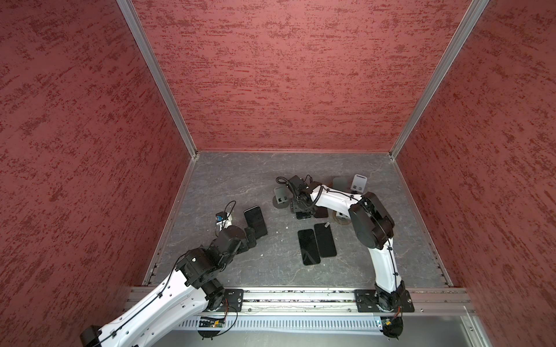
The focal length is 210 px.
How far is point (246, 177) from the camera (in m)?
1.121
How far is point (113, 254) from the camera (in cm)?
69.7
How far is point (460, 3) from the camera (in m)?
0.724
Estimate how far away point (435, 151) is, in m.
0.940
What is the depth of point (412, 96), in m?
0.990
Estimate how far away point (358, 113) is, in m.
1.056
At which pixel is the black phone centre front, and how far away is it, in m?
(325, 238), 0.903 m
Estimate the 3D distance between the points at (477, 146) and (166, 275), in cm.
123.7
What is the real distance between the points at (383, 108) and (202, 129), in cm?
95.3
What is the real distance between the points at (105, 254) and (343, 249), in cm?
84.2
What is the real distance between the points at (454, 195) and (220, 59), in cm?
108.8
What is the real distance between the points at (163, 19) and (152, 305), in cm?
90.6
